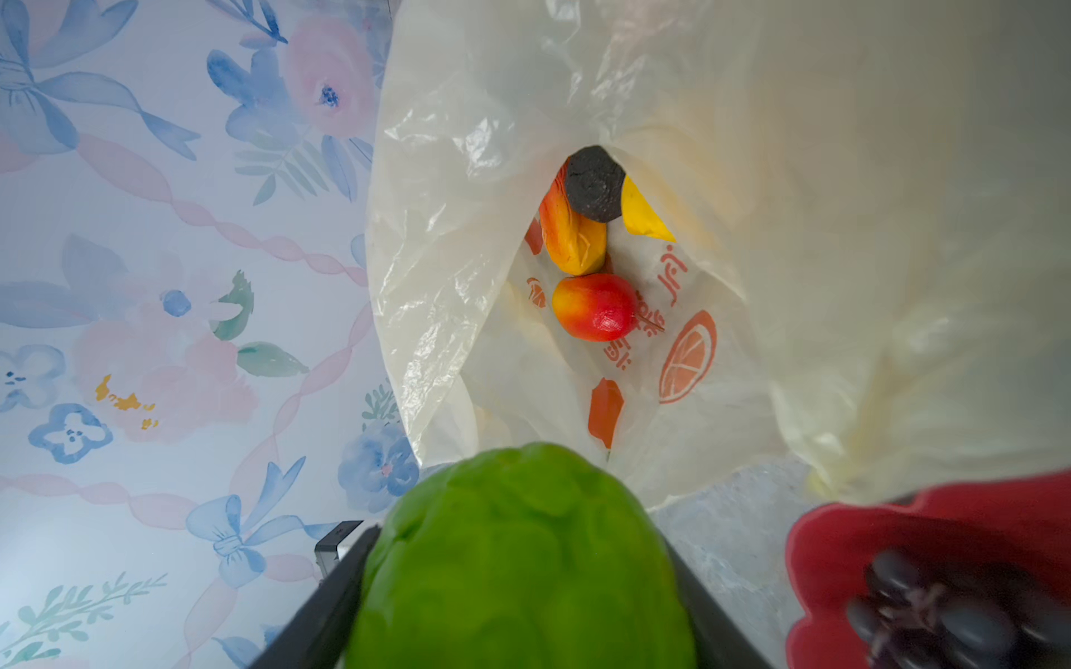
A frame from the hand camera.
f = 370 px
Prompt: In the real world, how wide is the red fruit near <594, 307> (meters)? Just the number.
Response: 0.067

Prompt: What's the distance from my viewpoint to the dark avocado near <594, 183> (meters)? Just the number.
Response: 0.238

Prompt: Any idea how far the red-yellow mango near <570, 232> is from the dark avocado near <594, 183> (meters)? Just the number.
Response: 0.049

